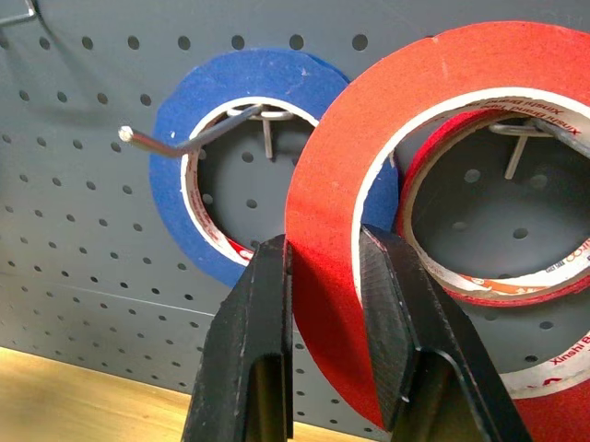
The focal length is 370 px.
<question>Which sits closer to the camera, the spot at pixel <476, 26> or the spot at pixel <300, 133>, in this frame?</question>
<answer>The spot at pixel <476, 26>.</answer>
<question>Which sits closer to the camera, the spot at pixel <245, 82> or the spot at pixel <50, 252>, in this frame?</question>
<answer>The spot at pixel <245, 82>.</answer>
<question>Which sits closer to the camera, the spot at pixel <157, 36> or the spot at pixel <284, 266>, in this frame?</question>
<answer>The spot at pixel <284, 266>.</answer>
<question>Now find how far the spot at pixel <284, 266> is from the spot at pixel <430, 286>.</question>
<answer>Roughly 1.2 inches.</answer>
